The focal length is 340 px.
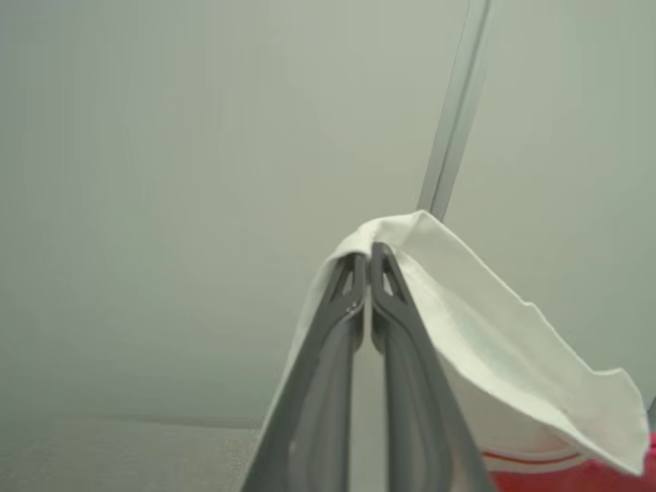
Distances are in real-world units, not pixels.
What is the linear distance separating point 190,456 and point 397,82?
60.3cm

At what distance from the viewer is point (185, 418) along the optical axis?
0.667 metres

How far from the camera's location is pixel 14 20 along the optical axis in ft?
1.564

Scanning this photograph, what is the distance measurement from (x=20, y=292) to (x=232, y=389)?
0.411 meters

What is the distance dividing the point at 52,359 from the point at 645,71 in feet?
4.345

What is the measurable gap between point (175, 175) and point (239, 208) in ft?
0.374

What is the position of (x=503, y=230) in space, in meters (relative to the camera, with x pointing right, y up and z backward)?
(0.381, 0.033, -0.687)

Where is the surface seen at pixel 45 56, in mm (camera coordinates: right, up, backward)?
(-418, 281, -497)

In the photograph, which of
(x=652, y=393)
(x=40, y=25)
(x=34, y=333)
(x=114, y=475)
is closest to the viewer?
(x=114, y=475)

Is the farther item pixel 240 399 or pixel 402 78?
pixel 240 399

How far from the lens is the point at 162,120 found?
1.780 feet

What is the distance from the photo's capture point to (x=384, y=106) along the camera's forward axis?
57.5 centimetres

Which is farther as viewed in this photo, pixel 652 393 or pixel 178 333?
pixel 652 393

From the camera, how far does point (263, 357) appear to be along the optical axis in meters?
0.691

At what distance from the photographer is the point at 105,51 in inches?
19.88

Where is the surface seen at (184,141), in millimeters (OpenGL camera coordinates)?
(-231, 171, -555)

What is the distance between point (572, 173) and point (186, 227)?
789 millimetres

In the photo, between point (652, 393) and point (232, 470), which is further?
point (652, 393)

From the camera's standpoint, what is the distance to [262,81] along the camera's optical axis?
1.778 feet

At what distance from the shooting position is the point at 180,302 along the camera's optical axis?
0.635 metres

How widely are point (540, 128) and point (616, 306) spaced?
54.0 centimetres

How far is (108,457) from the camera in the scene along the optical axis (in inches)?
13.06

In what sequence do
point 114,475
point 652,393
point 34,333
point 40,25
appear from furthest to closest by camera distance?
point 652,393 > point 34,333 > point 40,25 > point 114,475
